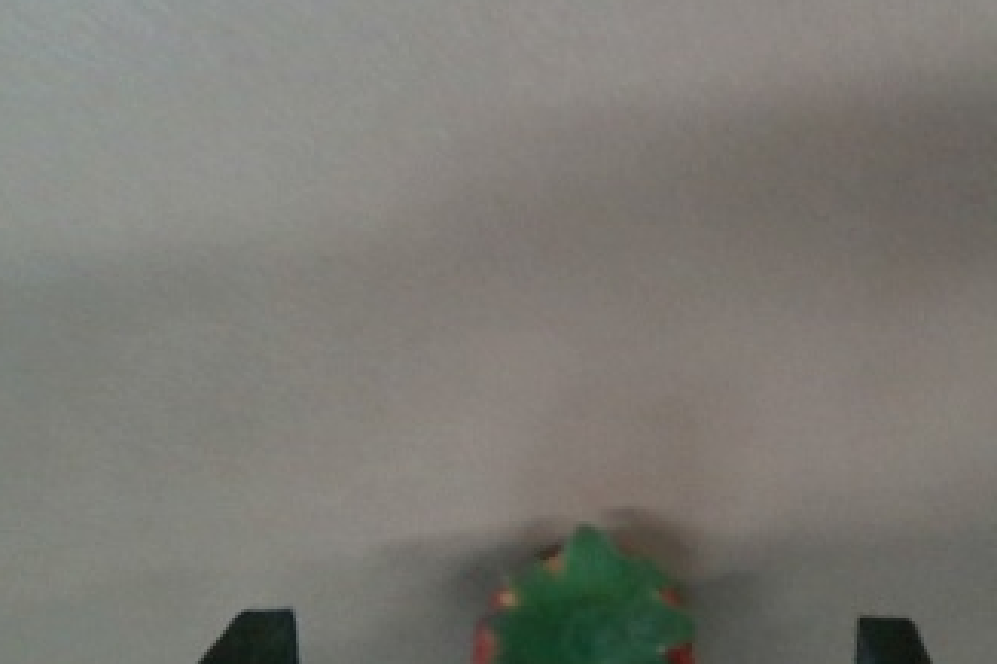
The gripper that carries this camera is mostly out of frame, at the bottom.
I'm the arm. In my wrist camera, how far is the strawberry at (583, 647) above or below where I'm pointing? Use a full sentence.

In the tool frame, the up-or-down offset from the tool line to the strawberry at (583, 647) is 0.6 centimeters up.

